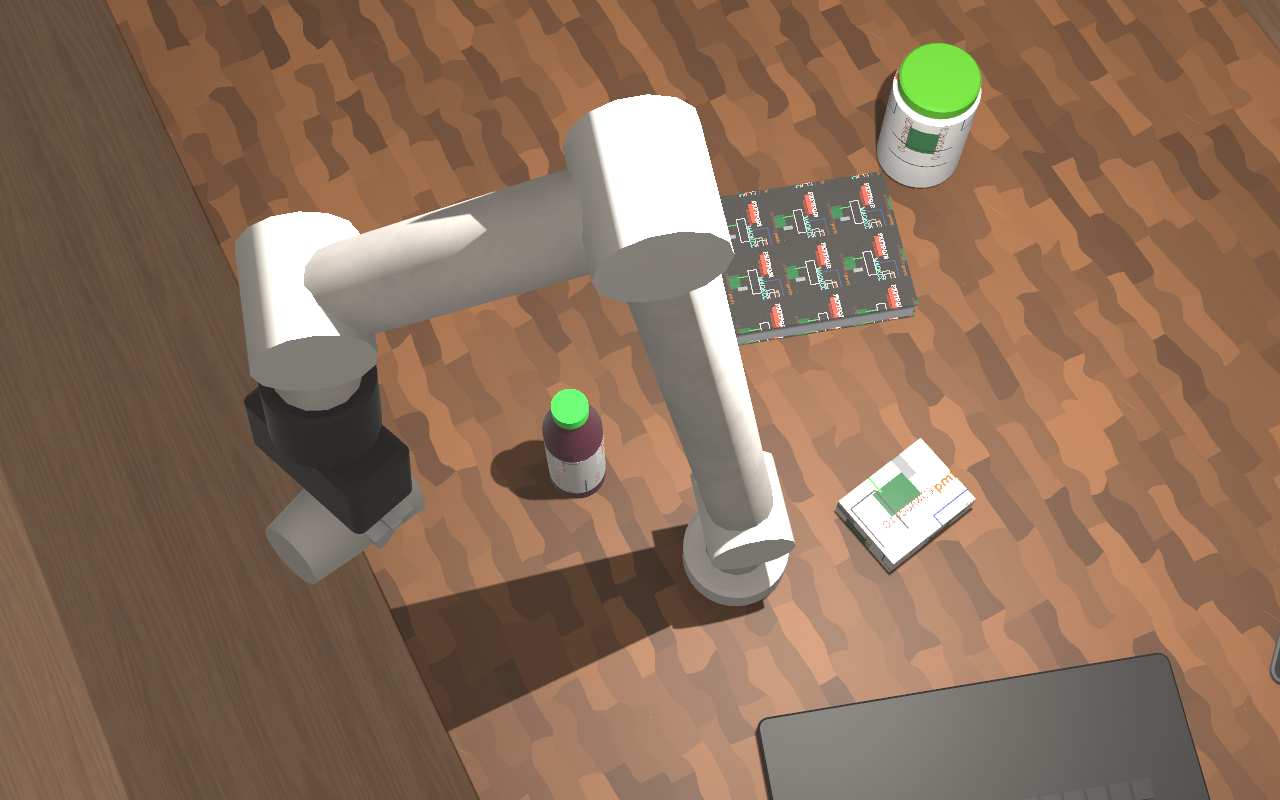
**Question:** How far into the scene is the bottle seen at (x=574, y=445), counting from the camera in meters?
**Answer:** About 1.28 meters

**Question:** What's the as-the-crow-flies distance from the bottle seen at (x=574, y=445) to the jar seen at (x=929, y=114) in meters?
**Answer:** About 0.44 meters

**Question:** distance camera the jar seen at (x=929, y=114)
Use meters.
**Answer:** About 1.39 meters

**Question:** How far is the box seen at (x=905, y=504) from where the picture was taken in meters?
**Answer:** About 1.36 meters

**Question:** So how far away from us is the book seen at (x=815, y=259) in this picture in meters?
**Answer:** About 1.45 meters

